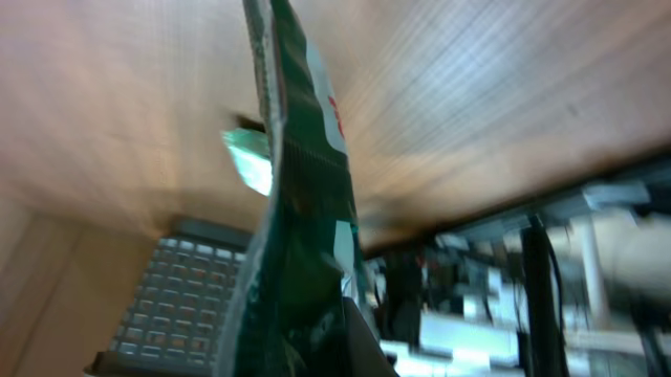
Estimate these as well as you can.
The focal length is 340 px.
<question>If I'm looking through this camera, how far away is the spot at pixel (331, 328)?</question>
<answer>Approximately 76 millimeters.</answer>
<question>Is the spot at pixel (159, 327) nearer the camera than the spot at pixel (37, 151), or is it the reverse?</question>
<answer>The spot at pixel (37, 151) is nearer.</answer>
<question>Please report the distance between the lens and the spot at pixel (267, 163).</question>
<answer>It's 312 millimeters away.</answer>
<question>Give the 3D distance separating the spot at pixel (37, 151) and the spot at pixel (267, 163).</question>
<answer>Around 377 millimeters.</answer>
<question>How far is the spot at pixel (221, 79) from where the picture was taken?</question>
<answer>Around 259 millimeters.</answer>
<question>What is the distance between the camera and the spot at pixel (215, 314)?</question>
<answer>Depth: 598 millimeters.</answer>
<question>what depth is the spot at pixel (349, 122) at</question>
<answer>Around 284 millimeters.</answer>
